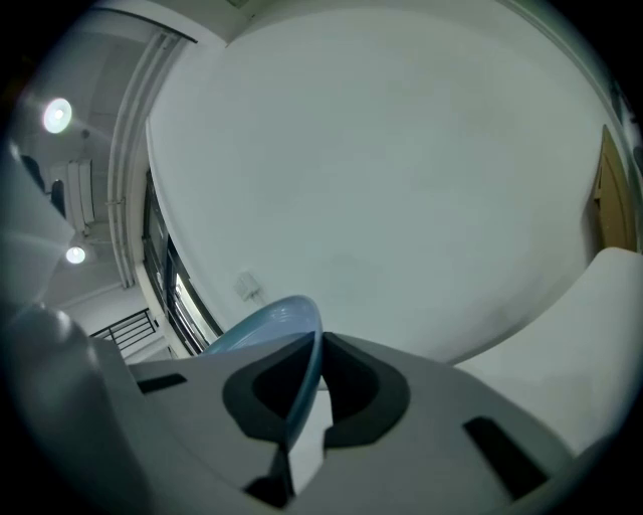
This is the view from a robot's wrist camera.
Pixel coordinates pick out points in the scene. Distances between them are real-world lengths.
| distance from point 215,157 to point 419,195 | 71.1 centimeters |
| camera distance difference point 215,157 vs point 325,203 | 9.5 centimeters |
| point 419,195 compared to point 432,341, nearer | Point 419,195 |
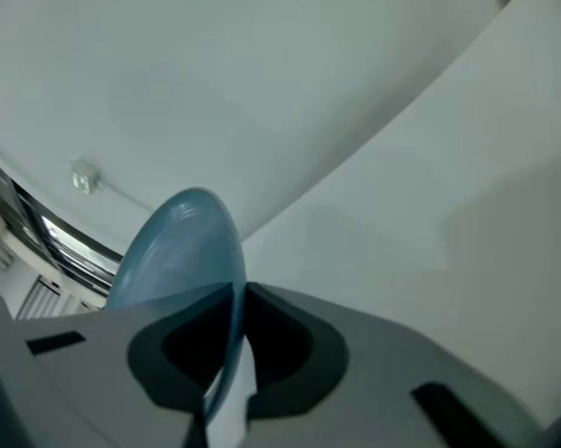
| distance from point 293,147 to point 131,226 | 59.4 centimeters |
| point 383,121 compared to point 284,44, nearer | Point 284,44 |
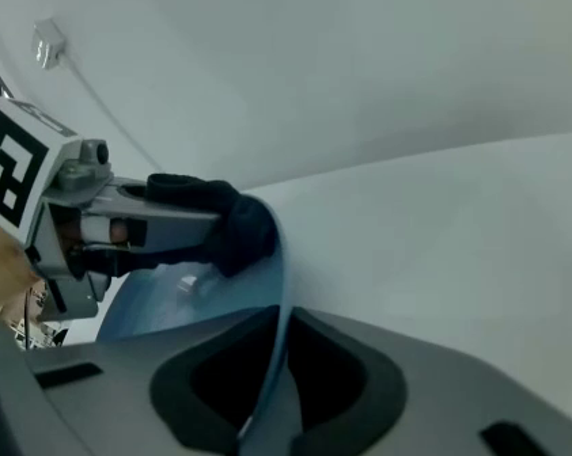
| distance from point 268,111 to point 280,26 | 11.5 centimeters |
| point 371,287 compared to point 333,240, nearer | Point 371,287 |
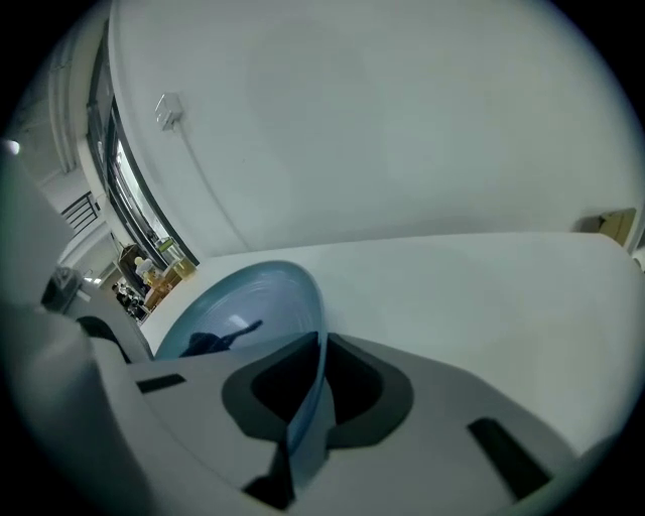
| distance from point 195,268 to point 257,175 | 44.3 centimeters |
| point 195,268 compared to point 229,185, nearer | Point 229,185 |
